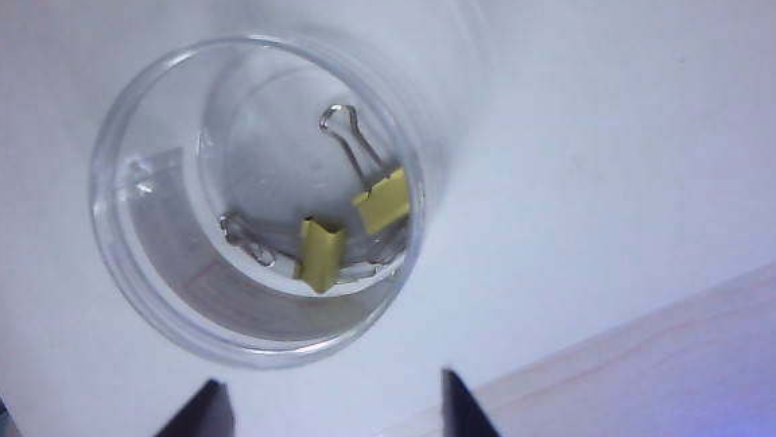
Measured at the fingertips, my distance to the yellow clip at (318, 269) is 0.139 metres.
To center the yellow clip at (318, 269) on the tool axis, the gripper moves 0.021 metres left and 0.073 metres down.
